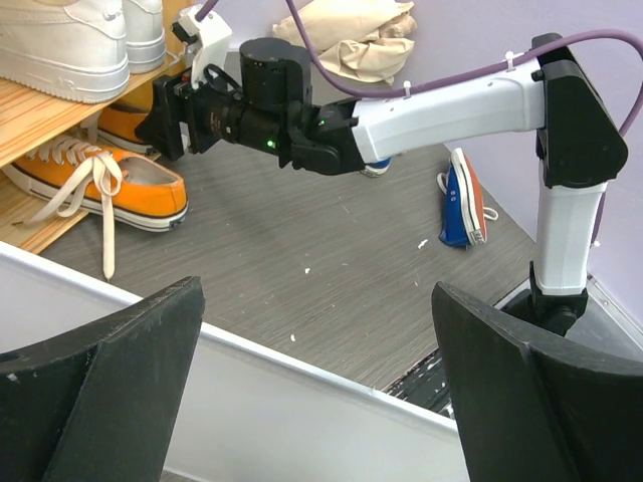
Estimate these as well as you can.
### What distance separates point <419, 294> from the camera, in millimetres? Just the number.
622

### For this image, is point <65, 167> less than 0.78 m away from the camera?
yes

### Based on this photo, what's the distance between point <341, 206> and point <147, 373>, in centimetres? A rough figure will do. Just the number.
58

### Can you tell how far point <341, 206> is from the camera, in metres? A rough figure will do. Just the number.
0.67

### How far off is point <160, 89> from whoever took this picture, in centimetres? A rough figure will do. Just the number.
42

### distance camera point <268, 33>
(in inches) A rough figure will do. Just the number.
34

